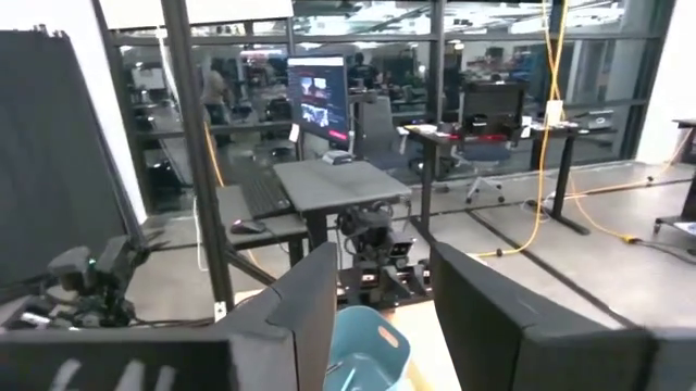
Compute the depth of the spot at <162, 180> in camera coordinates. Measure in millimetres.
It's 3819 millimetres away.
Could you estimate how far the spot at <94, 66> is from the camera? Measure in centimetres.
I'd say 305.4 centimetres.
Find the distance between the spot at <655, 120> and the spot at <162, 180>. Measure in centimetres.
approx 621.2 centimetres
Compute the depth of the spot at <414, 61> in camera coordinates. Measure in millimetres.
3949 millimetres from the camera.
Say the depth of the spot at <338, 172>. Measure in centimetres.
Estimated at 165.6 centimetres.
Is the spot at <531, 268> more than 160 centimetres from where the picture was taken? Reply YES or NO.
YES
